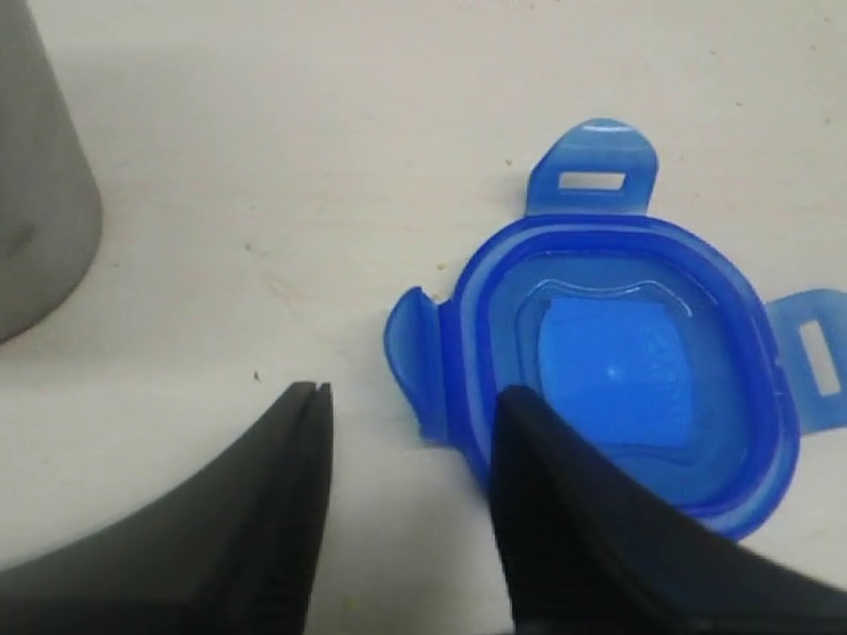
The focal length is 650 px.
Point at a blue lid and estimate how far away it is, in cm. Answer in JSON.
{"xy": [592, 303], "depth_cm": 16.4}
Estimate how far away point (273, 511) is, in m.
0.077
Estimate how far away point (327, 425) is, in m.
0.111
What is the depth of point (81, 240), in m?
0.143
